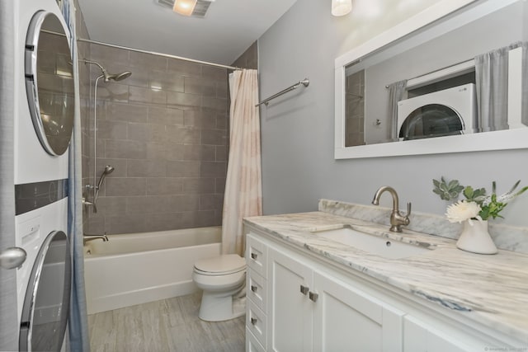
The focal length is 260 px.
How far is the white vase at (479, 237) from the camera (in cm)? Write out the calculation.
Opposite edges: (456, 245), (496, 246)
True size ≈ 13.5 cm
Size in pixels = √((496 - 456)² + (246 - 245)²) = 40 px
Depth = focal length · true size / size in pixels = 260 · 13.5 / 40 = 87.8 cm
